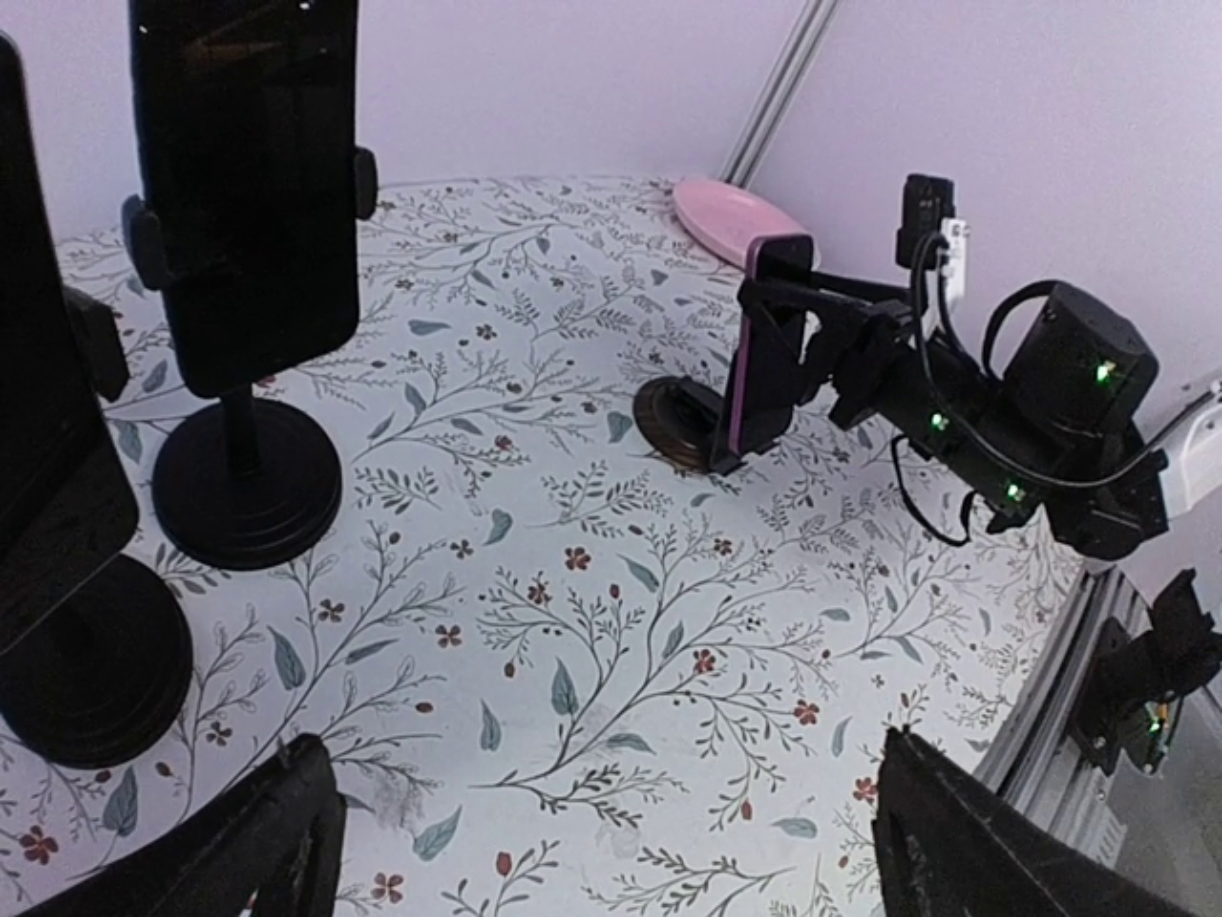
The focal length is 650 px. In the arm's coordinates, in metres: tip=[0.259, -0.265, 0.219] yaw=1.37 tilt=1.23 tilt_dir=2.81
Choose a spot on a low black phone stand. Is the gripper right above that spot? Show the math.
Low black phone stand: at (96, 682)
Where the gripper would land: (438, 879)
Gap right in the image ≈ -0.173 m
Gap up in the image ≈ 0.048 m
Image right, in the arm's axes = (cos(yaw), sin(yaw)) = (cos(1.37), sin(1.37)) = (0.199, 0.980)
Image up, in the arm's axes = (-sin(yaw), cos(yaw)) = (-0.980, 0.199)
Move = gap right · image right + gap up · image up = -0.173 · (0.199, 0.980) + 0.048 · (-0.980, 0.199) = (-0.081, -0.160) m
Goal = tip + move = (0.259, -0.265) + (-0.081, -0.160) = (0.178, -0.425) m
Distance to move = √((-0.081)² + (-0.160)²) = 0.179 m
Lined up (within 0.02 m)? 0.179 ≥ 0.02, so no
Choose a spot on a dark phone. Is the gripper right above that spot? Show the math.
Dark phone: at (243, 81)
Where the gripper would land: (438, 879)
Gap right in the image ≈ -0.121 m
Gap up in the image ≈ 0.149 m
Image right, in the arm's axes = (cos(yaw), sin(yaw)) = (cos(1.37), sin(1.37)) = (0.199, 0.980)
Image up, in the arm's axes = (-sin(yaw), cos(yaw)) = (-0.980, 0.199)
Move = gap right · image right + gap up · image up = -0.121 · (0.199, 0.980) + 0.149 · (-0.980, 0.199) = (-0.170, -0.089) m
Goal = tip + move = (0.259, -0.265) + (-0.170, -0.089) = (0.089, -0.354) m
Distance to move = √((-0.170)² + (-0.089)²) = 0.192 m
Lined up (within 0.02 m)? 0.192 ≥ 0.02, so no
